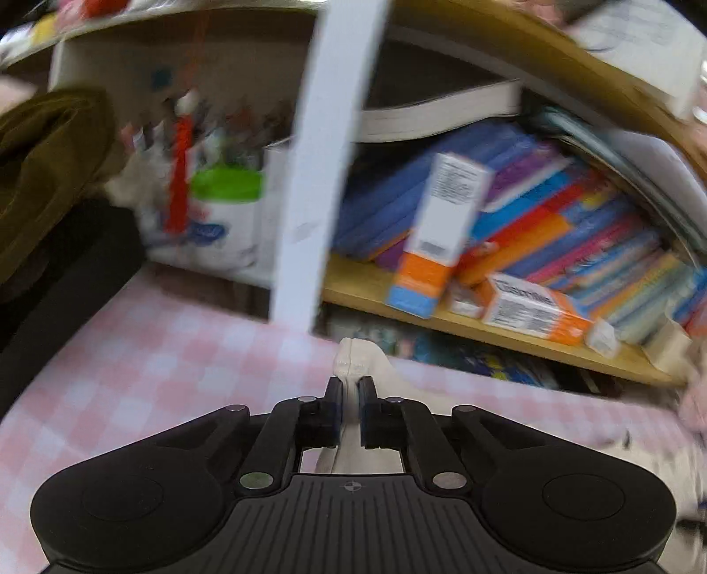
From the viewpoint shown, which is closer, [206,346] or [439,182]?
[206,346]

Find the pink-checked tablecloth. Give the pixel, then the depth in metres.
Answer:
(146, 367), 0.179 metres

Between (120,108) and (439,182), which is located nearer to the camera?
(439,182)

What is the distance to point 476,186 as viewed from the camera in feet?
0.745

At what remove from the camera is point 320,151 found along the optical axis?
21.4 cm

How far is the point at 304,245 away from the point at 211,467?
224 millimetres

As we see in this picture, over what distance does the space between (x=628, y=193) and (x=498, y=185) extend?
17.4 cm

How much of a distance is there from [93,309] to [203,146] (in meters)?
0.176

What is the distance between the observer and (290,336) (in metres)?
0.216

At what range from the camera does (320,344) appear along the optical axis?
0.709 feet

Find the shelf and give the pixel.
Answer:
(486, 331)

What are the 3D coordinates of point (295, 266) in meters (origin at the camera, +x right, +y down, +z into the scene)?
(-0.048, -0.032, 0.265)

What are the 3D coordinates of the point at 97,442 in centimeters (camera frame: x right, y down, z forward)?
(-14.9, 7.9, 13.6)

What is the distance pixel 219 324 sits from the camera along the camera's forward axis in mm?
213

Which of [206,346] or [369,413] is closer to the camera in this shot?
[369,413]

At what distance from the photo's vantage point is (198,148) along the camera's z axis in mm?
260

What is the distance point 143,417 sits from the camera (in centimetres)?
15.6

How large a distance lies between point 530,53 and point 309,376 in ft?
1.085

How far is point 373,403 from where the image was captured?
10.9cm
